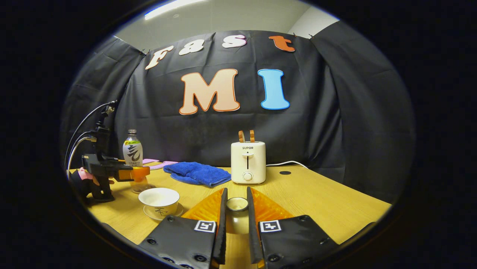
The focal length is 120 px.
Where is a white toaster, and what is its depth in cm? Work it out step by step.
Location: (247, 151)
Opposite edges: (231, 162), (265, 162)
Apparent size = 265 - 231 = 34 px
Real size ~ 13.2 cm
Depth = focal length * real size / apparent size = 120 * 13.2 / 34 = 46.6 cm
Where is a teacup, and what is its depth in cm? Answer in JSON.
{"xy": [159, 198], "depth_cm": 18.2}
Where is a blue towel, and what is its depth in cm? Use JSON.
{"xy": [194, 173], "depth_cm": 48.5}
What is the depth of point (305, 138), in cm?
68.6
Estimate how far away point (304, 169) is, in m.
0.578
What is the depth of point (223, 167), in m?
0.759
